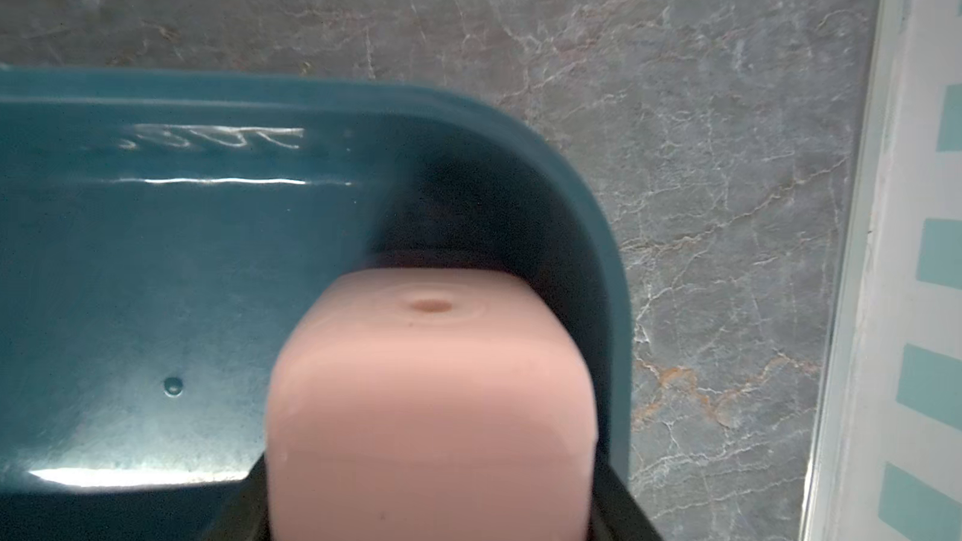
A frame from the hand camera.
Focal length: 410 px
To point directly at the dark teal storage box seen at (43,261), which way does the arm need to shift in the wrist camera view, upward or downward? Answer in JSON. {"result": "up"}
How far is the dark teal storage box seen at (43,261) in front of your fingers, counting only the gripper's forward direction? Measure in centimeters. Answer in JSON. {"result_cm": 4.7}
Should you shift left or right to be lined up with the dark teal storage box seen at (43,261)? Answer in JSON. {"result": "left"}
